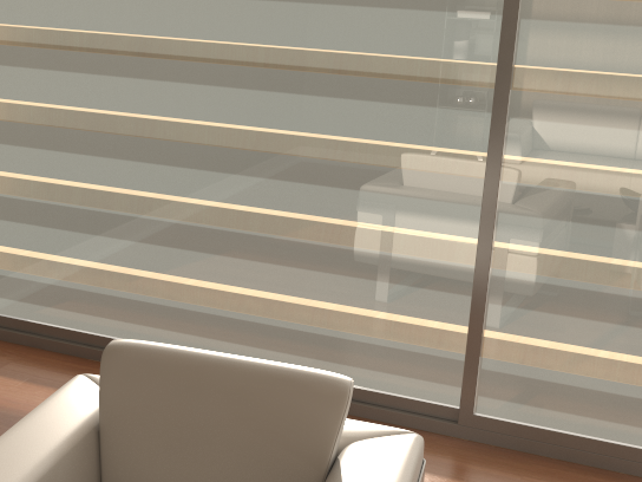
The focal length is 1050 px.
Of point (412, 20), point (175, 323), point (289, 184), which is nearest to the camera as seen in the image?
point (412, 20)

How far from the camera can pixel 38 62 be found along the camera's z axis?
13.2 ft

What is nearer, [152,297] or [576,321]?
[576,321]

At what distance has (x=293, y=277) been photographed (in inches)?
153

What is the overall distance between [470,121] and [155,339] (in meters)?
1.51

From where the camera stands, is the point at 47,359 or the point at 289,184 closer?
the point at 289,184

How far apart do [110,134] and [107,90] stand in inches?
6.7

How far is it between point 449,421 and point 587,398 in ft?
1.59

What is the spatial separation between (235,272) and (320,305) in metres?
0.35

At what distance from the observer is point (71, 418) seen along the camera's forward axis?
2.35 m

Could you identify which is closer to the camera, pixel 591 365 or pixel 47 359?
pixel 591 365

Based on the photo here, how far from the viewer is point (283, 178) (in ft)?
12.5

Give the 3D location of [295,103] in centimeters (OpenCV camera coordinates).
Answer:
(-9, -49, 373)

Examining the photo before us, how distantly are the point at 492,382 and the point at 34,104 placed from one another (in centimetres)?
203

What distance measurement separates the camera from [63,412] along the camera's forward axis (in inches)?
93.5

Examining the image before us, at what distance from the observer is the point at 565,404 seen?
3.67m

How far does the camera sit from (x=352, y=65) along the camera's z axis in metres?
3.64

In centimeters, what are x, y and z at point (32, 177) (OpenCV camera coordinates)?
(-116, -25, 414)

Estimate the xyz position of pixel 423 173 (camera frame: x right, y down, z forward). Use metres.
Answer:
(0.35, -0.23, 3.66)

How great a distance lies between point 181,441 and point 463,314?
163 cm

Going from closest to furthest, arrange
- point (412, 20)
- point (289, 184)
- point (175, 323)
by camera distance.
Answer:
point (412, 20)
point (289, 184)
point (175, 323)

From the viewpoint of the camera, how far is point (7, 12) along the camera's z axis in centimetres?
400

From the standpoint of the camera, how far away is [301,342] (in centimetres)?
394
